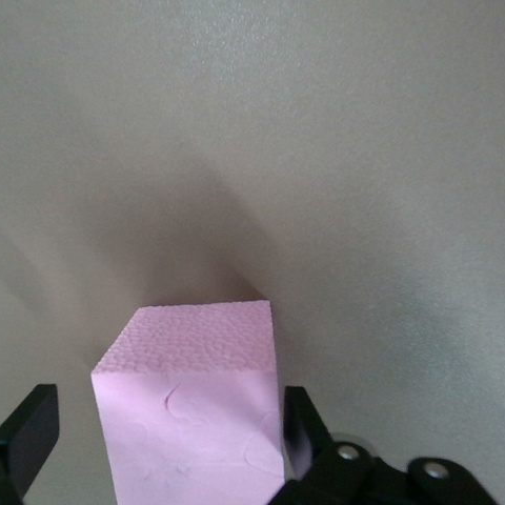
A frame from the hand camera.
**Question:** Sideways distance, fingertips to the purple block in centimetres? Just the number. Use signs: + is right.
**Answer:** 0.7

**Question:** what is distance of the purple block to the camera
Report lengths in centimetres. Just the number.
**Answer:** 12.6

